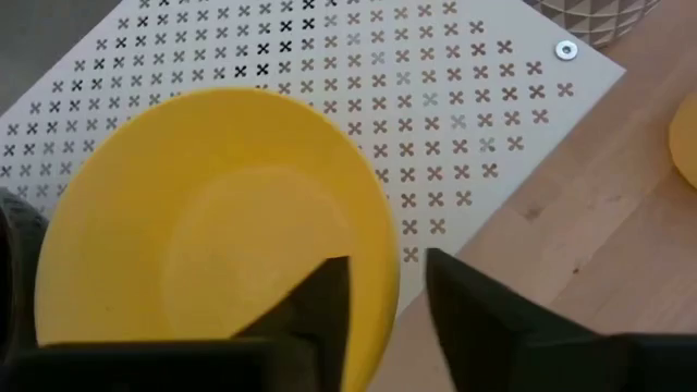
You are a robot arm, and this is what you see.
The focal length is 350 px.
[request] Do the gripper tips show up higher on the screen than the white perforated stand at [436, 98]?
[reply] No.
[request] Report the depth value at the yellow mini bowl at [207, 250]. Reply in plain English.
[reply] It's 13.8 cm away.
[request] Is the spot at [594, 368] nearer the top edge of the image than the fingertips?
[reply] No.
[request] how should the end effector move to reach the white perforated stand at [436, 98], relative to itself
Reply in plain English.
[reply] The move is 2.7 cm to the right, 4.4 cm up and 6.3 cm forward.
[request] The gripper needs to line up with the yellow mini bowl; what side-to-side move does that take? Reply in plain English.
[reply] Probably 6.7 cm to the left.
